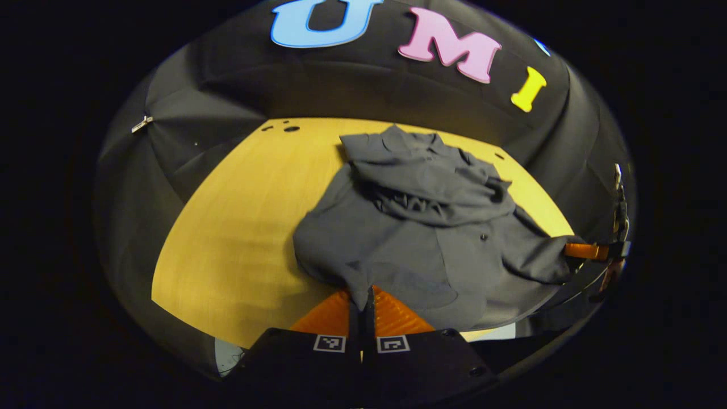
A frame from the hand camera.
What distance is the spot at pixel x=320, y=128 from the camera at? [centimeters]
The camera is 53.9 centimeters from the spot at pixel x=320, y=128.
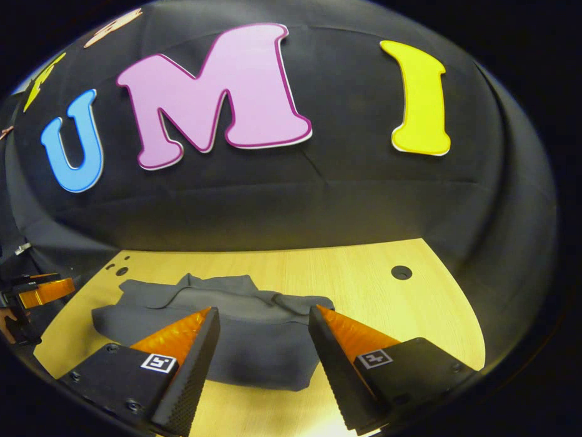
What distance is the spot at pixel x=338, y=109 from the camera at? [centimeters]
The camera is 29.6 centimeters from the spot at pixel x=338, y=109.
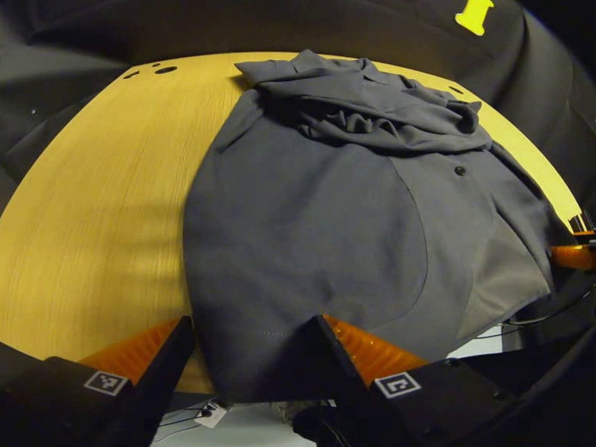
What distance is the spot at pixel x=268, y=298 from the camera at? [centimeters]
The camera is 14.9 centimeters from the spot at pixel x=268, y=298.
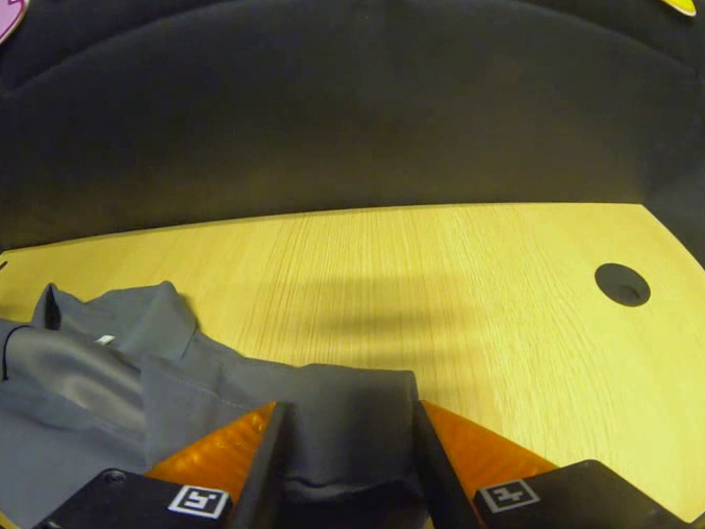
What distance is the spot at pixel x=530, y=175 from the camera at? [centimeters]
The camera is 27.6 centimeters from the spot at pixel x=530, y=175.
